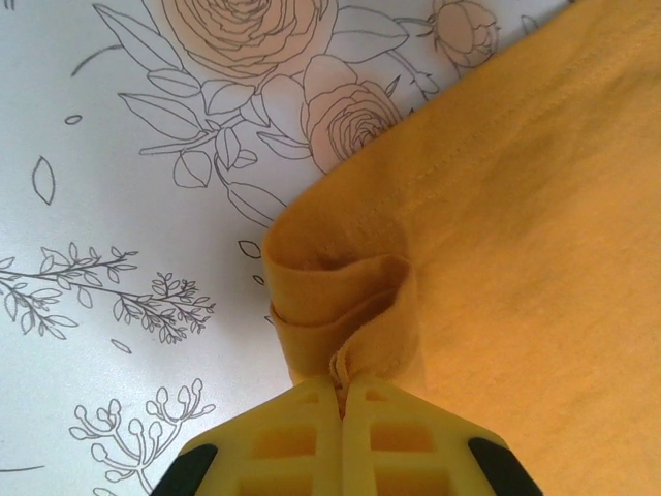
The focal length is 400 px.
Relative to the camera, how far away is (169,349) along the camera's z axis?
10.4 cm

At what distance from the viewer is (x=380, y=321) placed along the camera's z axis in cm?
11.0

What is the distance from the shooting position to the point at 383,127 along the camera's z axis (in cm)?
10.6

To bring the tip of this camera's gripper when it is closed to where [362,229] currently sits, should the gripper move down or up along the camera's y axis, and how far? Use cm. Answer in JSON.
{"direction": "up", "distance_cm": 4.0}

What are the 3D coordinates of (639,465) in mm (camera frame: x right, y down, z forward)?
(134, 95, 175)

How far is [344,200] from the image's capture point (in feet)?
0.36

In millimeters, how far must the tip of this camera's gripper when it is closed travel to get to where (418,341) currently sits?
44

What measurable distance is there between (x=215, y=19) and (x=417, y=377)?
11.6 centimetres

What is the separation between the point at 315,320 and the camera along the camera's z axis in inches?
4.35

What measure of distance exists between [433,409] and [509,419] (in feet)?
0.33

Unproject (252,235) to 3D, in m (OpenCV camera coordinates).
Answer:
(-0.021, -0.003, 0.103)

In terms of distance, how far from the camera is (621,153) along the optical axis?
5.16 inches

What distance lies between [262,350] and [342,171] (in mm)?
54

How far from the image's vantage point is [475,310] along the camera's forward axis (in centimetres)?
13.5

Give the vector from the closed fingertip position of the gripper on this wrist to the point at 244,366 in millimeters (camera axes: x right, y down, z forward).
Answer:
(-27, -2, 17)

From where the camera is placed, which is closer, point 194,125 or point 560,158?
point 194,125

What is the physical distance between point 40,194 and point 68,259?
0.02m

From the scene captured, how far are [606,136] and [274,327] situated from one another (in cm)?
12.0

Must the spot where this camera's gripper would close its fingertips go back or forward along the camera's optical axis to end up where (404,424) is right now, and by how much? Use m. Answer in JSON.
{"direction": "back", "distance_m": 0.022}

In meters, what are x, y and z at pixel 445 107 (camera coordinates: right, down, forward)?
(0.031, -0.038, 0.110)

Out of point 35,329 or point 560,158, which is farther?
point 560,158

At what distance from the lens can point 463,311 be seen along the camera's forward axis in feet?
0.44

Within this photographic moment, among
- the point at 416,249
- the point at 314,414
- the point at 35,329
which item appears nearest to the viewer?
the point at 314,414

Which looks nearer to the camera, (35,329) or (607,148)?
(35,329)

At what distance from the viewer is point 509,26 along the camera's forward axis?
0.11m

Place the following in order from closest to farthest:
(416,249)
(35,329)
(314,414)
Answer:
(314,414), (35,329), (416,249)

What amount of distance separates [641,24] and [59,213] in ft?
0.53
